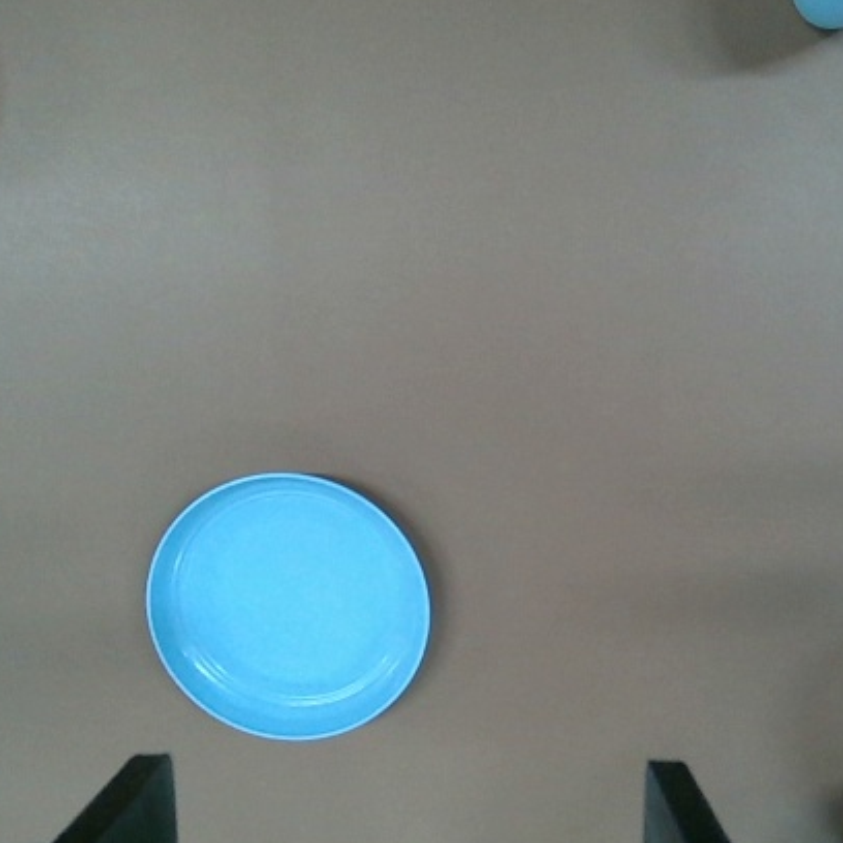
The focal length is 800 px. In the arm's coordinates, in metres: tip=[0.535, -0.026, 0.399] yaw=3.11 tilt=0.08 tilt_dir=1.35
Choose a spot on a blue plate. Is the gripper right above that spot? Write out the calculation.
Blue plate: at (288, 604)
Spot straight below the gripper: (457, 462)
Offset right in the image ≈ -0.124 m
Offset up in the image ≈ -0.102 m
Image right, in the arm's axes = (cos(yaw), sin(yaw)) = (cos(3.11), sin(3.11)) = (-1.000, 0.032)
Image up, in the arm's axes = (-sin(yaw), cos(yaw)) = (-0.032, -1.000)
Move = offset right × image right + offset up × image up = -0.124 × (-1.000, 0.032) + (-0.102) × (-0.032, -1.000) = (0.127, 0.098) m
New position = tip + move = (0.535, -0.026) + (0.127, 0.098) = (0.662, 0.072) m
Length of the move = √(0.127² + 0.098²) = 0.160 m
Lined up (within 0.02 m)? 0.160 ≥ 0.02, so no
